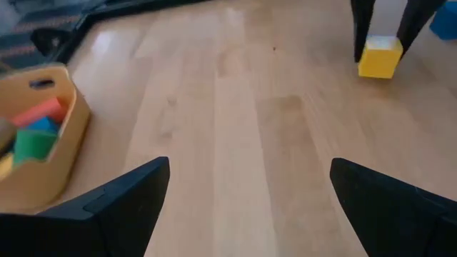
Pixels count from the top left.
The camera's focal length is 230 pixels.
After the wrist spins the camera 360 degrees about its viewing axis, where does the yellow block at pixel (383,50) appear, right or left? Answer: right
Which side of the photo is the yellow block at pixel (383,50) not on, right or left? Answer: left
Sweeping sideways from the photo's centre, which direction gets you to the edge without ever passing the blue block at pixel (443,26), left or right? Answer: left
